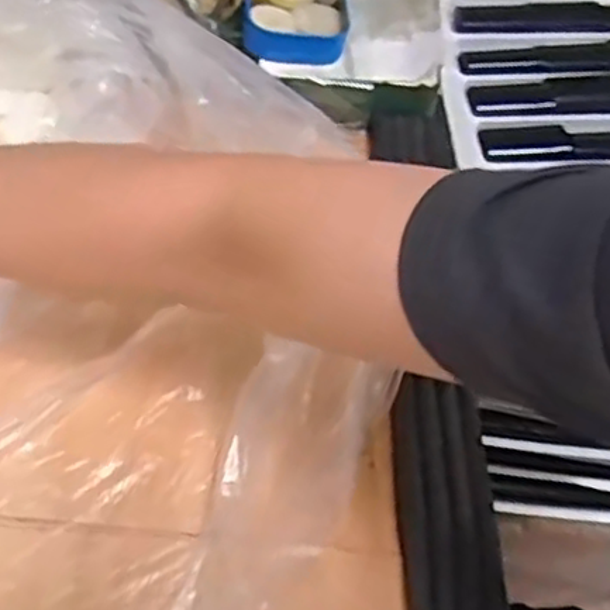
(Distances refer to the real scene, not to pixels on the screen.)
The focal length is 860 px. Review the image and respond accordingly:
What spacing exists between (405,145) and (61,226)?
30.3 centimetres

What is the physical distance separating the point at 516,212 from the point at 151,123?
29.9 cm

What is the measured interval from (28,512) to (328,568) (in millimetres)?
141

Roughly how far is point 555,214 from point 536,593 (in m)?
0.676

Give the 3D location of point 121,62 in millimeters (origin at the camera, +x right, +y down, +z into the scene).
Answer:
(-109, -144, 487)

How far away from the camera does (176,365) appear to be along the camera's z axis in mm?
447

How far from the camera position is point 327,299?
0.327m

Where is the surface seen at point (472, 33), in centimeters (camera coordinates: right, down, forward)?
(13.4, -22.1, 68.6)

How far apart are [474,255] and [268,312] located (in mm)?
94

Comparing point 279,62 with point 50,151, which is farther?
point 279,62

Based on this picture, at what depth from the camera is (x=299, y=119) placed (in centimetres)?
49.2

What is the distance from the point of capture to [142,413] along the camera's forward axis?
0.439m

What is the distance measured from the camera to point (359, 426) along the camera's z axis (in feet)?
1.488

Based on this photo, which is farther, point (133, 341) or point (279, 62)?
point (279, 62)

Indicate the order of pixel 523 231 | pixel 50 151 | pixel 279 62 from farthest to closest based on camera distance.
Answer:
pixel 279 62 → pixel 50 151 → pixel 523 231

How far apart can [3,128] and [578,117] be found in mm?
416

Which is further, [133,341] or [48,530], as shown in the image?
[133,341]

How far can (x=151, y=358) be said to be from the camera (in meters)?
0.446

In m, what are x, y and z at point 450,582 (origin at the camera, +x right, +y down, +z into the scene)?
(0.061, 0.118, 0.403)

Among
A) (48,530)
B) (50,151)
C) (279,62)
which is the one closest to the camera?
(50,151)

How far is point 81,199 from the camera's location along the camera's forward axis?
0.338m

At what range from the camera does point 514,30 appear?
0.696 metres

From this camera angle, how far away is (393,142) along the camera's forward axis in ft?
1.913
